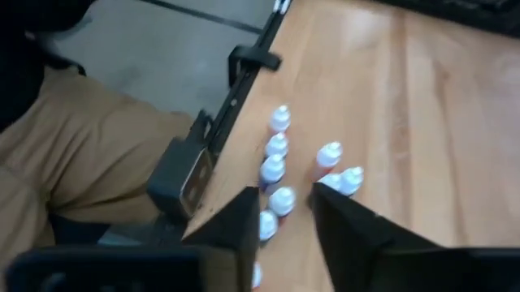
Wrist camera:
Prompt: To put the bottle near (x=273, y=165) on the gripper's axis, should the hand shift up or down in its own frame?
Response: down

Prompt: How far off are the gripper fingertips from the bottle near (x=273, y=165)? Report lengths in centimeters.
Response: ~9.0 centimeters

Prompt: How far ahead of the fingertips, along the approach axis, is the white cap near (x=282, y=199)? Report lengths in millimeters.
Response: ~70 millimeters

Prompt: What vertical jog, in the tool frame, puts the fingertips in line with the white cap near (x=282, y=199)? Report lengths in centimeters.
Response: 4.7 centimeters down

